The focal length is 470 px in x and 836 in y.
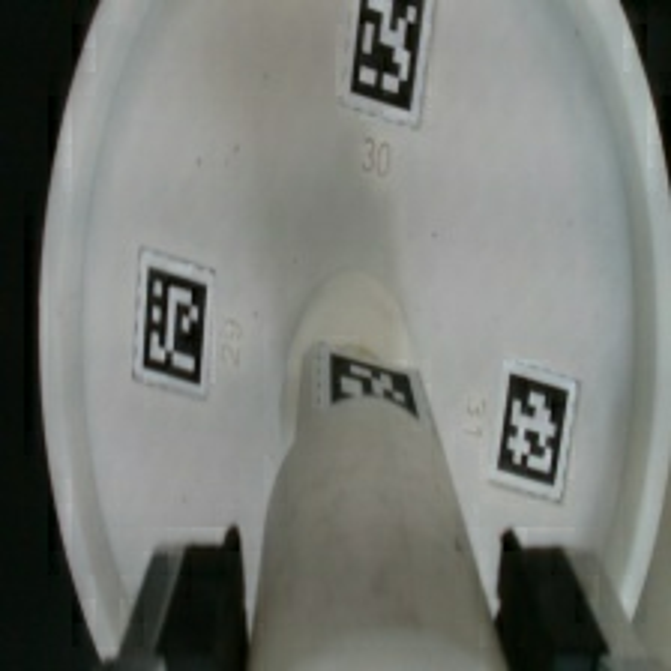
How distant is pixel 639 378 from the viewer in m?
0.159

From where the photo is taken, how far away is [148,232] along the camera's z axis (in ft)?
0.529

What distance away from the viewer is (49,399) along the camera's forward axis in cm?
15.9

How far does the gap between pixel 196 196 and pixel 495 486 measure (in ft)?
0.389

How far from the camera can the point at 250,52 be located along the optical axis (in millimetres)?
154

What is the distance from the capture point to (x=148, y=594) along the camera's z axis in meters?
0.075

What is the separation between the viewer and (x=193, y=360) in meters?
0.166

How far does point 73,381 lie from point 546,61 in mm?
168

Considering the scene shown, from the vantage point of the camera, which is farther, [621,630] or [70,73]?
[70,73]

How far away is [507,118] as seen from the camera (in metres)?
0.154

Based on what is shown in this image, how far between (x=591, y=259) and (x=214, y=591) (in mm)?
138

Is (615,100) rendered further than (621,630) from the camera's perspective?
Yes

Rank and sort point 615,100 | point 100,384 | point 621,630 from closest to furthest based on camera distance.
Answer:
point 621,630 → point 615,100 → point 100,384

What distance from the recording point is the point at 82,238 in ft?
0.520

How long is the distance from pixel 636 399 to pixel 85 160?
0.617 ft

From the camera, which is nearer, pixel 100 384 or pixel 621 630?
pixel 621 630

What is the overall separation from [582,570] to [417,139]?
0.322 feet

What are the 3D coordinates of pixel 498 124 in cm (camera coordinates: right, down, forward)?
(5.2, -3.8, 15.4)

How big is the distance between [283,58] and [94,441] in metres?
0.101

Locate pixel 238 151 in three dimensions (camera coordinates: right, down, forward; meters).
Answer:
(-0.034, -0.034, 0.158)

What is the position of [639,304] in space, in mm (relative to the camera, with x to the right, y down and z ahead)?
(99, -5, 156)

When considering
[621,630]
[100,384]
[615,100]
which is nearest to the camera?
[621,630]

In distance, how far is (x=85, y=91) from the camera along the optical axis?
14.9 centimetres
